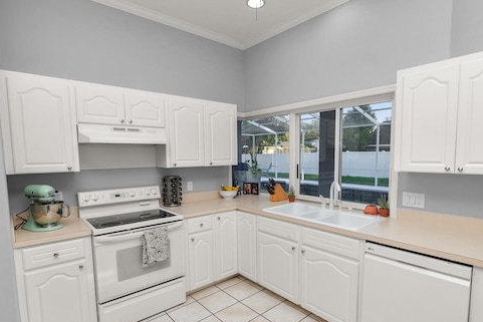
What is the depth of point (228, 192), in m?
3.531
